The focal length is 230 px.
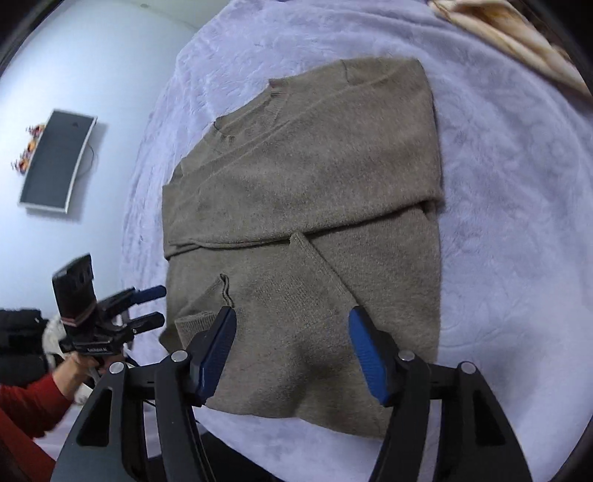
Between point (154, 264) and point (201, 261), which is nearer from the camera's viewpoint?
point (201, 261)

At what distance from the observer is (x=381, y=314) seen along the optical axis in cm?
15.2

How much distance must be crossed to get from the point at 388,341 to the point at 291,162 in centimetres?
19.9

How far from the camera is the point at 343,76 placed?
0.19m

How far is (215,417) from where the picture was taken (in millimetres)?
270

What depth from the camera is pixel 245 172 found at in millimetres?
273

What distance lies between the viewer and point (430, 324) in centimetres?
13.3

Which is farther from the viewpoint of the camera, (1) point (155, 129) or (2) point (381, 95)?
(1) point (155, 129)

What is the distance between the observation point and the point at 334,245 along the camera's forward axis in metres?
0.19

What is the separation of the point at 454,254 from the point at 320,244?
0.11 metres

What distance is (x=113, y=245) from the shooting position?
97.8cm

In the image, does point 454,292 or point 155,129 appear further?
point 155,129

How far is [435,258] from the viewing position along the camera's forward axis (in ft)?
0.44

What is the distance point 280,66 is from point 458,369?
1.303 ft

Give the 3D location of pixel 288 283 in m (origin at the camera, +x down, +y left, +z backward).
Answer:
(0.028, 0.002, -0.212)

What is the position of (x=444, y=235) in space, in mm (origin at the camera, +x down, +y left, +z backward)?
(-12, -107, -134)

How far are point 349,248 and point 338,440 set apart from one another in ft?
0.59

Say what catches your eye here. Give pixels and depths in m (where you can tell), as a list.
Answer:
- dark flat screen [55, 161]
- sweater [315, 178]: 0.206 m
- red sleeve [26, 408]
